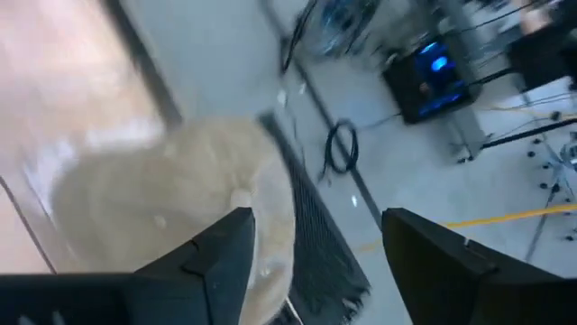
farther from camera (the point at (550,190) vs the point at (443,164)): point at (550,190)
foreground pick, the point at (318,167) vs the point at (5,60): point at (5,60)
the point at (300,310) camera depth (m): 0.4
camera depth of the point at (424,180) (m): 2.1
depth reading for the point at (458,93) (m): 2.0
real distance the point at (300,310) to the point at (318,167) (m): 1.2
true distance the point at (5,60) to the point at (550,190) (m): 4.4
